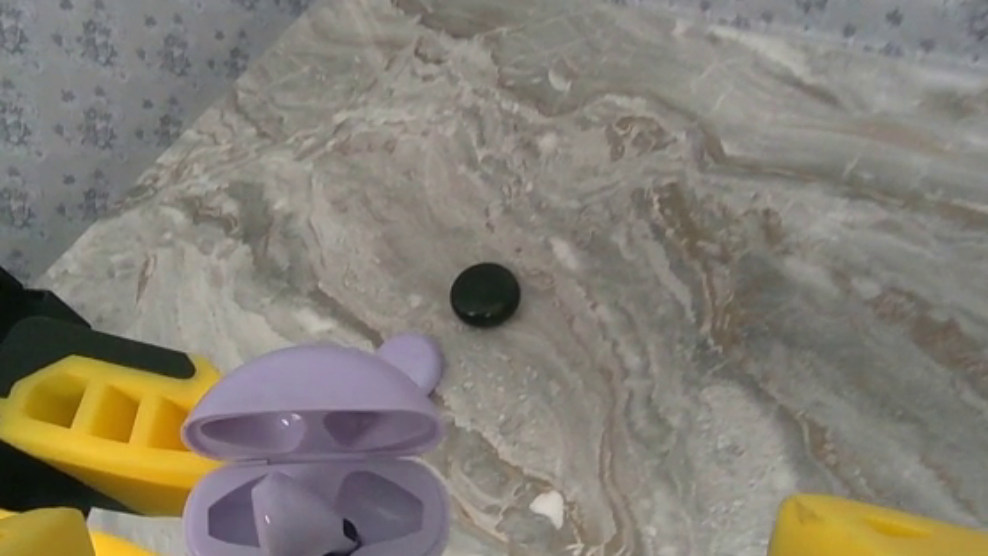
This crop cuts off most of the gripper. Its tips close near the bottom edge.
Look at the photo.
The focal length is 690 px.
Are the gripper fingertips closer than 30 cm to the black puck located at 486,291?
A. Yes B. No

B. No

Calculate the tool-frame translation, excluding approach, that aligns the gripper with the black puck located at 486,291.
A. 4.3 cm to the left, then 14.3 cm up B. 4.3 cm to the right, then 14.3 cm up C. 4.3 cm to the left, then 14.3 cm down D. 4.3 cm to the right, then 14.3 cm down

D. 4.3 cm to the right, then 14.3 cm down

